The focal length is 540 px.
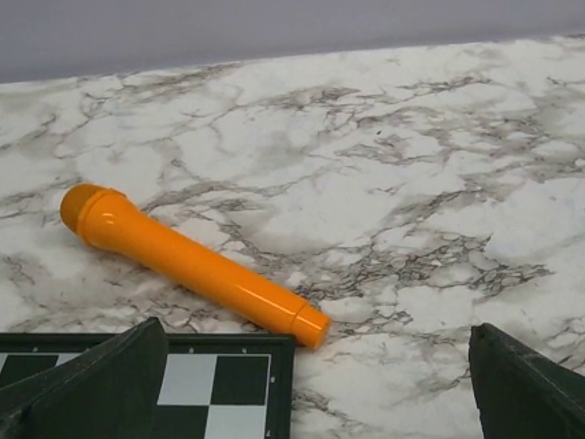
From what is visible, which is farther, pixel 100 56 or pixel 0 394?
pixel 100 56

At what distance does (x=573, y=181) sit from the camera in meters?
0.466

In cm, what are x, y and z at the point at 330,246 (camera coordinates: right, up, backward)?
(3.2, -2.2, -43.8)

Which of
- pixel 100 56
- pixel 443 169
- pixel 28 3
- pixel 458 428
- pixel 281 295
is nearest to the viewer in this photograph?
pixel 458 428

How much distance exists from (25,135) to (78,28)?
128 mm

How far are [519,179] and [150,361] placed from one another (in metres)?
0.420

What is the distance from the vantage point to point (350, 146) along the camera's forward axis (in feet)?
1.696

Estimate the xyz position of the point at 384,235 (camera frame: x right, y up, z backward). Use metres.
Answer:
(0.076, -0.013, -0.441)

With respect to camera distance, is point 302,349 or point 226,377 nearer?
point 226,377

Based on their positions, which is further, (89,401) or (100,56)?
(100,56)

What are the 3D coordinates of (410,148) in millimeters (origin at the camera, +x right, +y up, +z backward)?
(112, 66, -508)

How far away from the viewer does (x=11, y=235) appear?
47.1cm

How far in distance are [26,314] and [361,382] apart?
25.7 centimetres

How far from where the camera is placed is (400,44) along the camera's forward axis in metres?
0.627

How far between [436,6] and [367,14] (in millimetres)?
77

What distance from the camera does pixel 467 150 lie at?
0.503 metres

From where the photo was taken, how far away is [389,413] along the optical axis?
34.0 centimetres

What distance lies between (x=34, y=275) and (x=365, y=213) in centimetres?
27.2

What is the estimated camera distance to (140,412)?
13.1 centimetres

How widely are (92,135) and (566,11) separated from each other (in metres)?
0.538

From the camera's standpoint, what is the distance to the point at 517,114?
0.532 metres

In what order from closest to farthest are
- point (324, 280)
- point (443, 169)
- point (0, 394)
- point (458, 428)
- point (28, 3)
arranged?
1. point (0, 394)
2. point (458, 428)
3. point (324, 280)
4. point (443, 169)
5. point (28, 3)

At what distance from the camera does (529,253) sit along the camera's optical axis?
41.8cm
